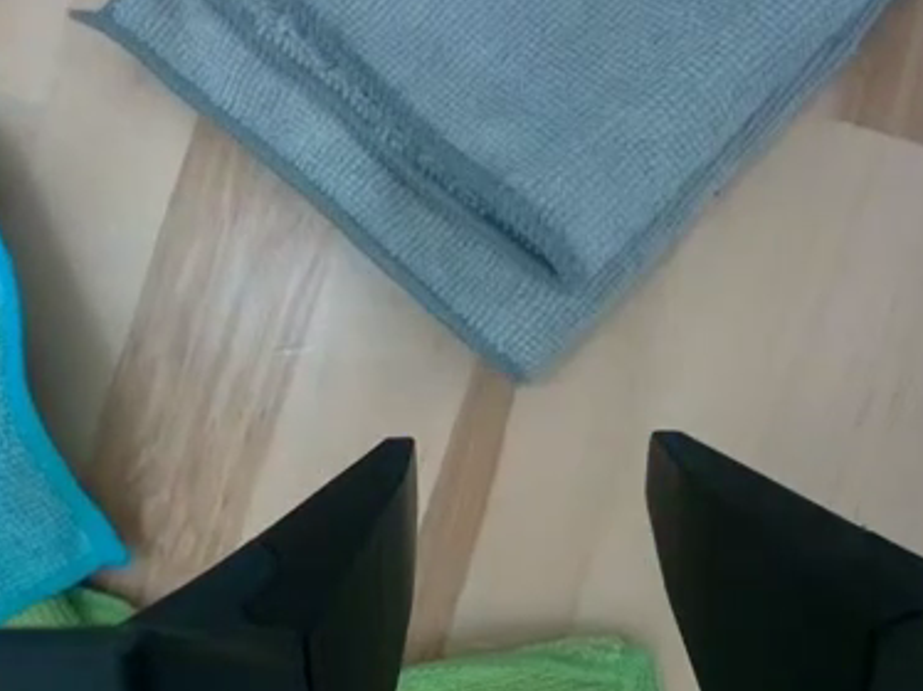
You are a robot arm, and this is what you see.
> Approach-axis distance from fingertips to the grey towel at (504, 55), please.
Options: 197 millimetres | 116 millimetres
116 millimetres
